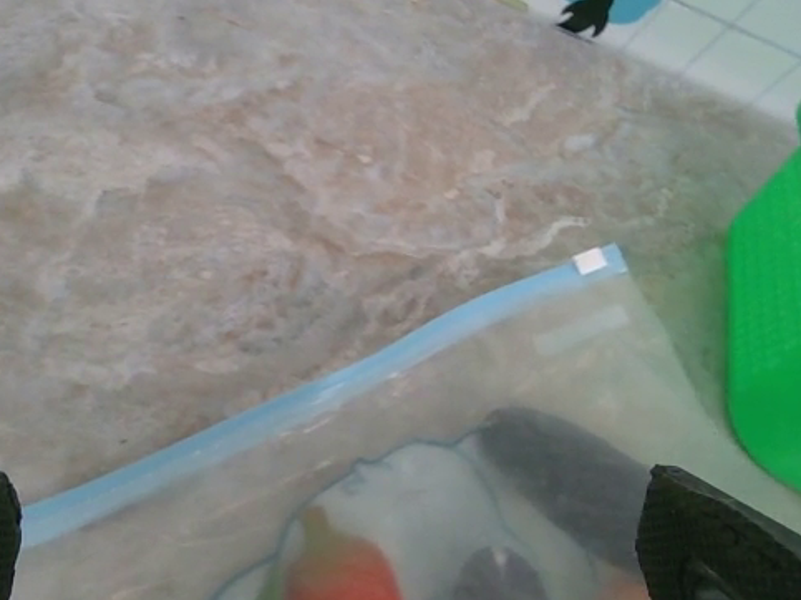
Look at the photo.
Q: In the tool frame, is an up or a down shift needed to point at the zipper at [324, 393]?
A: In gripper coordinates, pointing straight at the zipper at [324, 393] requires the gripper to move down.
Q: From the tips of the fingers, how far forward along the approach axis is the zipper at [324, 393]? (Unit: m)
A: The forward offset of the zipper at [324, 393] from the gripper's fingertips along the gripper's axis is 0.16 m.
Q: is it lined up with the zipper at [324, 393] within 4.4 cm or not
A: no
